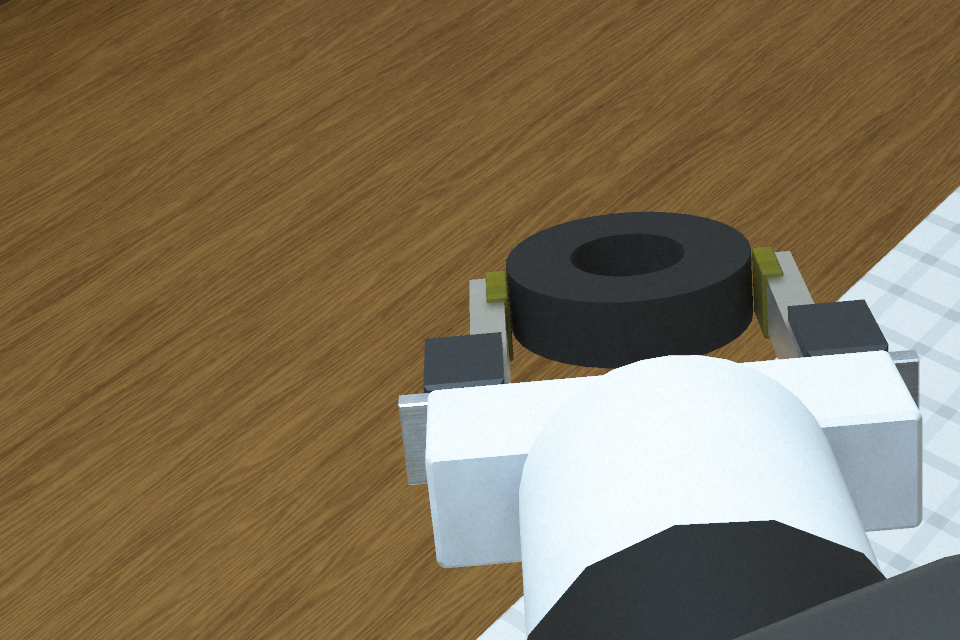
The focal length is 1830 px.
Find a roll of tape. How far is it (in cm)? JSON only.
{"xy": [630, 306], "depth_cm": 47.8}
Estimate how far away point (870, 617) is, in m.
0.26
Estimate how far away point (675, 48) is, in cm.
245.9
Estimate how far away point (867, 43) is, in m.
2.45
